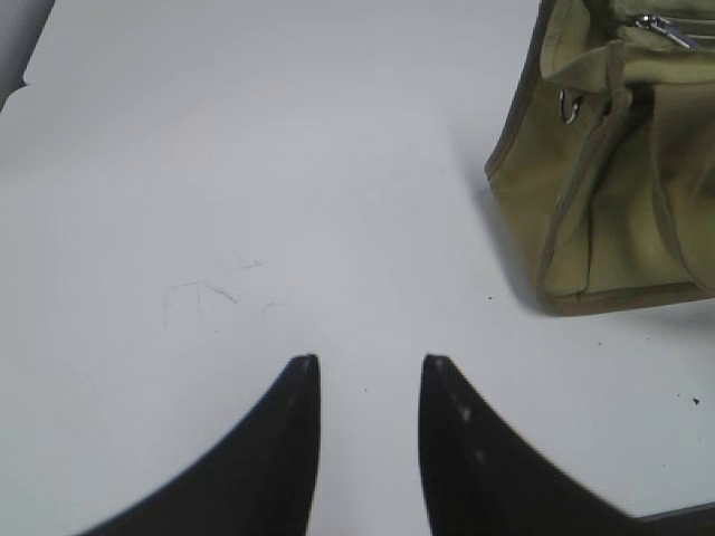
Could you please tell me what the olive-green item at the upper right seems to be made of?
It seems to be made of fabric.
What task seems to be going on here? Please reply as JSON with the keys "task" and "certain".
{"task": "unclear; the gripper is empty over a pale surface, with an olive-green fabric item nearby", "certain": false}
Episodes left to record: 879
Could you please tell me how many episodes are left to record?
There are 879 episodes left to record.
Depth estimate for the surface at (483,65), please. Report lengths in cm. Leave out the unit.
66.4
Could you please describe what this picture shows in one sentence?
A pale, lightly scuffed flat surface is seen from above, with two dark gripper fingers at the bottom edge and part of an olive-green fabric item with a metal zipper pull at the upper right.
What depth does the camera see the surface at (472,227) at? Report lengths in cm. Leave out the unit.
48.7
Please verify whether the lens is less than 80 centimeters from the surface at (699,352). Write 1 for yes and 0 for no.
1
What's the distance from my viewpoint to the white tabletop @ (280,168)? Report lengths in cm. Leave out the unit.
55.3
